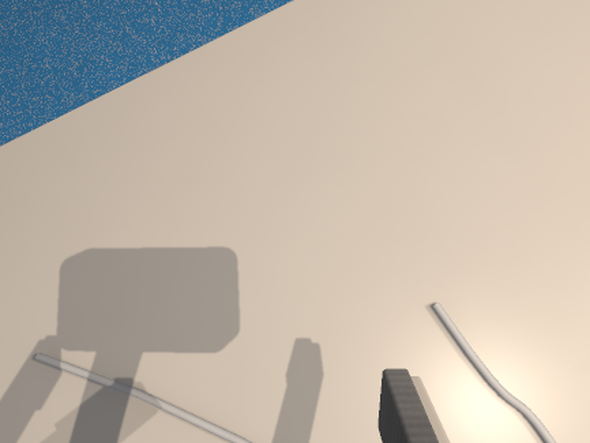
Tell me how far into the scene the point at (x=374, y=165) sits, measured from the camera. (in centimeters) Approx. 23 cm.
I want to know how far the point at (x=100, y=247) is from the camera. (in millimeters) Approx. 237 mm.
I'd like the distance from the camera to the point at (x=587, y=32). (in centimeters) Approx. 24 cm.
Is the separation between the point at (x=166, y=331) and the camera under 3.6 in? No.
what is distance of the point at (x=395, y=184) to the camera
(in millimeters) Approx. 227 mm.
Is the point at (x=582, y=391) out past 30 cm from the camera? No.
